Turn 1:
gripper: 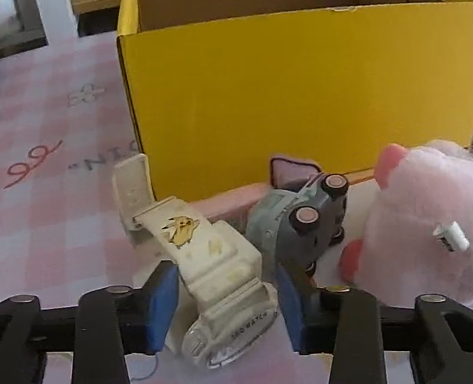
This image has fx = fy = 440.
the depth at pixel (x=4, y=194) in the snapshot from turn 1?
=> 29.3 centimetres
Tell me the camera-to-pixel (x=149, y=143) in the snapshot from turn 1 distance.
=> 23.8 centimetres
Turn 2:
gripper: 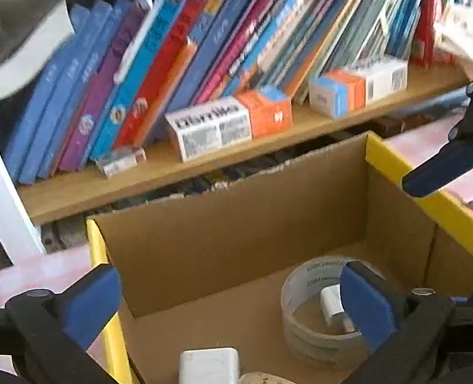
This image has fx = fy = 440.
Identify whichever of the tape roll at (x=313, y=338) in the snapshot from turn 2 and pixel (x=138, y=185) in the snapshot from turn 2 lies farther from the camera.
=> pixel (x=138, y=185) in the snapshot from turn 2
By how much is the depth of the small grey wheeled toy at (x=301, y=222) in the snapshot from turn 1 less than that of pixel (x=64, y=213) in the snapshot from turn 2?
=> 25.8 centimetres
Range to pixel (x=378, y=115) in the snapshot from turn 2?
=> 55.7 centimetres
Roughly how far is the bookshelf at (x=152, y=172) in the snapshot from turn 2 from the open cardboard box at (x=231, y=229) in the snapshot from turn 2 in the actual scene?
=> 17.5 centimetres
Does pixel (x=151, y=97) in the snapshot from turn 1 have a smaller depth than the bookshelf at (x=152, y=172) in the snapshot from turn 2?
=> yes
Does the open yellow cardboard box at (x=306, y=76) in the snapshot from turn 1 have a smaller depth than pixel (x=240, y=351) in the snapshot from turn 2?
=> yes
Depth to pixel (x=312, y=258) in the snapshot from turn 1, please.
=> 22.4 centimetres
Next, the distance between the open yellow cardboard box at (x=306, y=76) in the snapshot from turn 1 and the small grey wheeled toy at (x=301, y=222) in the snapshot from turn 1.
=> 8.0 centimetres
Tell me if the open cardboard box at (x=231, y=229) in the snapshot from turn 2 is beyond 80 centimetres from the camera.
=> no
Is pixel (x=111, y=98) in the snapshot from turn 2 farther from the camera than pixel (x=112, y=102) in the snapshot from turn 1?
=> yes
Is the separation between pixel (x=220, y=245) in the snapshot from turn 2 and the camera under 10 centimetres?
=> no
